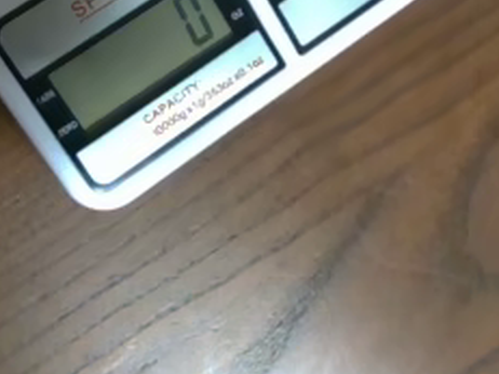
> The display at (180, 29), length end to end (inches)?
2.0 in.
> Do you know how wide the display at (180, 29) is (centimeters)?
1.8 cm.
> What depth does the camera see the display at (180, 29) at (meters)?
0.201 m.
